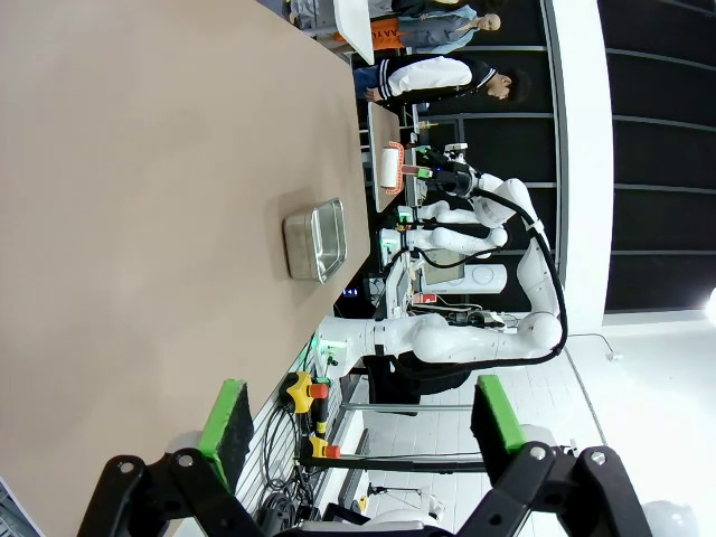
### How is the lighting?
Bright indoor lighting

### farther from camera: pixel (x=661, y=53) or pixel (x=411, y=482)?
pixel (x=661, y=53)

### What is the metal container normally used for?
It is normally used for holding food or other small items.

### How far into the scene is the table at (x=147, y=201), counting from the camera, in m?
0.34 m

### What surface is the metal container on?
It is on a plain, light tan tabletop.

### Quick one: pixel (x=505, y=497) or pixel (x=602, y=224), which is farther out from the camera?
pixel (x=602, y=224)

